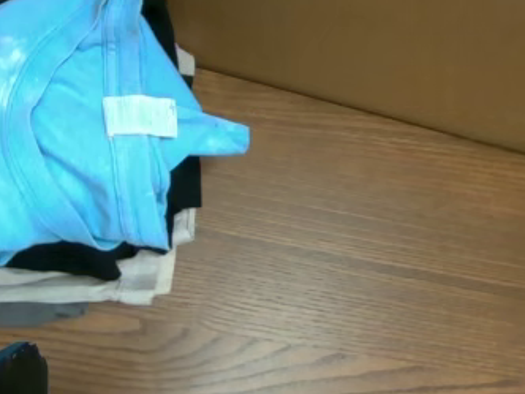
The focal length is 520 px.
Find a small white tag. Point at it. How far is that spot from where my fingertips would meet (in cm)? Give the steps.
Where the fingertips would meet: at (288, 372), depth ≈ 9.5 cm
Small white tag: at (138, 114), depth ≈ 33.4 cm
Ahead = object depth - fingertip depth = 33.4 - 9.5 = 23.9 cm
Right of the fingertips ≈ -10.0 cm
Down from the fingertips ≈ -8.3 cm
Distance = √(ahead² + right² + down²) = √(23.9² + (-10.0)² + (-8.3)²) = 27.2 cm
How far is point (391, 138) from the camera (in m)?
0.566
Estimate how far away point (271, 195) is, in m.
0.506
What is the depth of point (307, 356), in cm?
46.7
